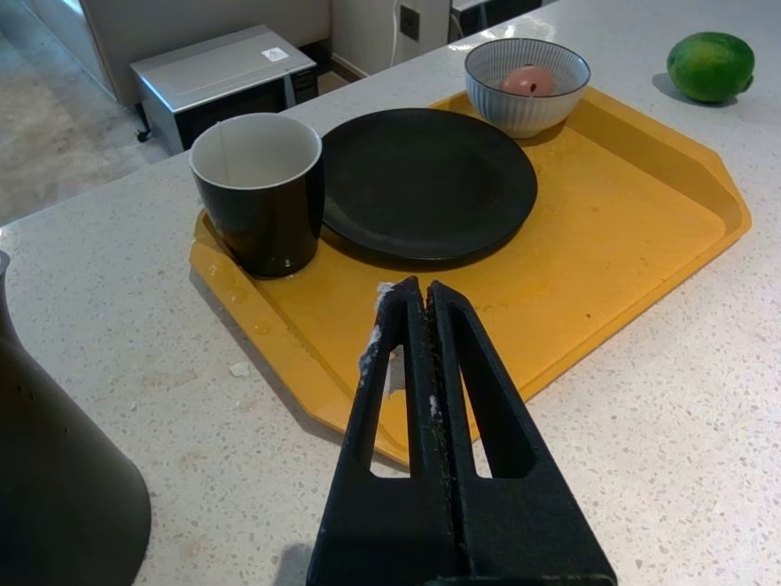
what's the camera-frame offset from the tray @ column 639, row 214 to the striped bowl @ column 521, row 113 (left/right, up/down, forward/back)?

Left: 3.8 in / up: 3.8 in / forward: 1.0 in

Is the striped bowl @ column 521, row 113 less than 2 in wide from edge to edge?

No

